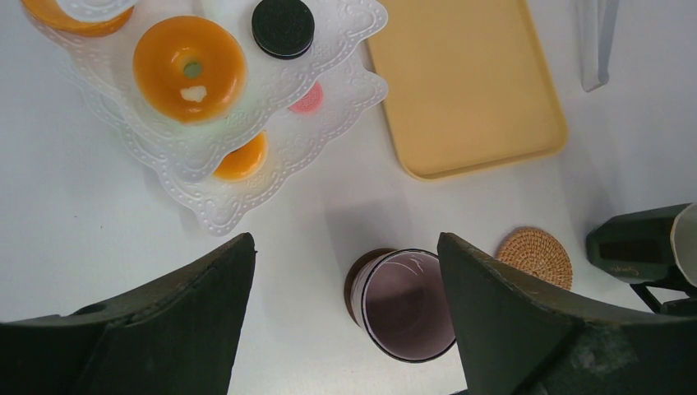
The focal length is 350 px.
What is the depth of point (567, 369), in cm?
6.2
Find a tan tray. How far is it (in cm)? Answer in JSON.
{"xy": [473, 109], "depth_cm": 42.6}
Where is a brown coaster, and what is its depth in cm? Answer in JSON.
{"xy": [531, 251], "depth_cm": 40.6}
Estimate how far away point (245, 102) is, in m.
0.25
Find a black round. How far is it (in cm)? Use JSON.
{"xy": [279, 45], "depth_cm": 25.4}
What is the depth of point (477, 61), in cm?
43.7
